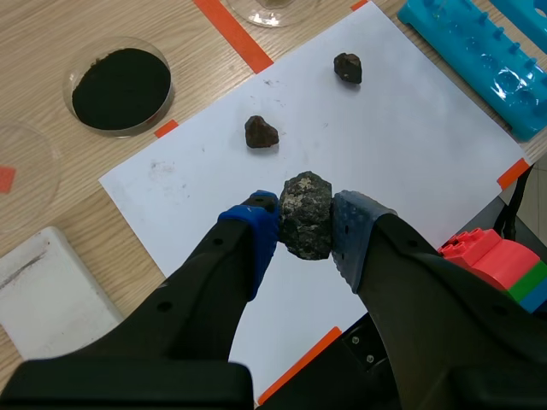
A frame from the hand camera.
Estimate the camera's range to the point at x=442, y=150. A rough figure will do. 28 centimetres
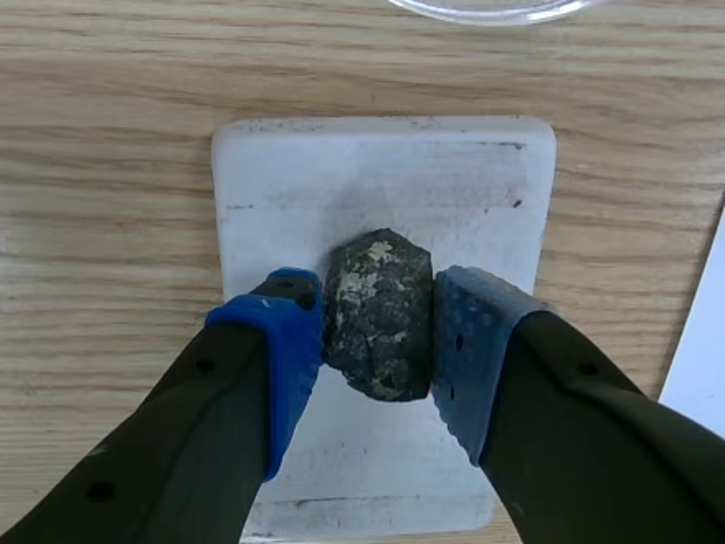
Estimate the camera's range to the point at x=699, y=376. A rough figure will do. 16 centimetres
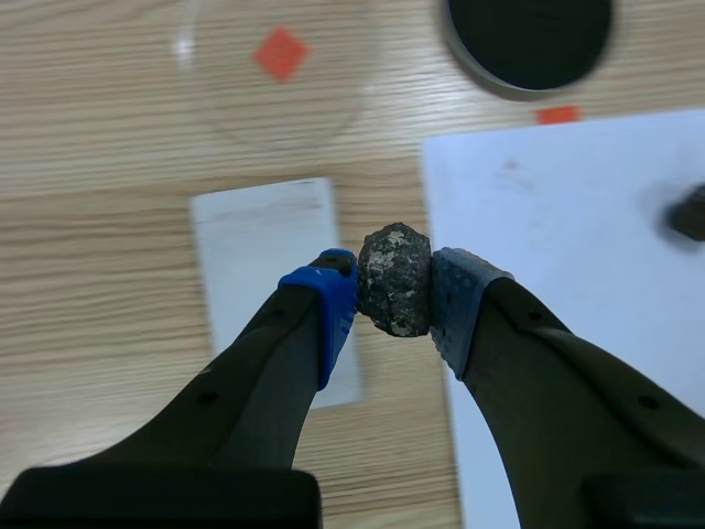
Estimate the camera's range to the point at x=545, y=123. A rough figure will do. 20 centimetres
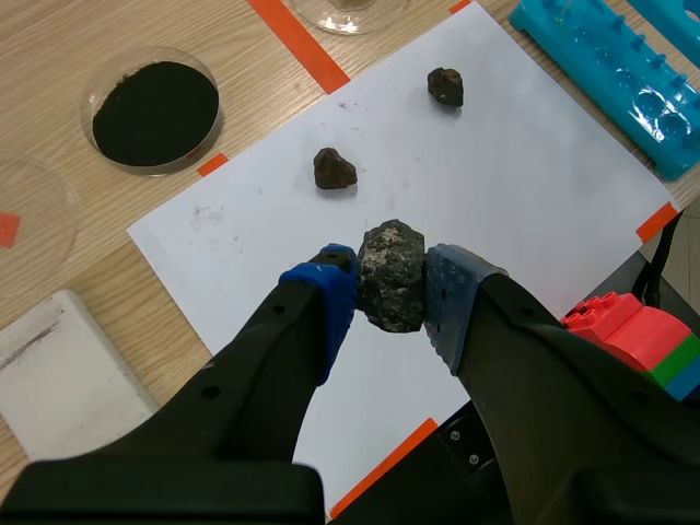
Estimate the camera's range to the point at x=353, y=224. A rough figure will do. 27 centimetres
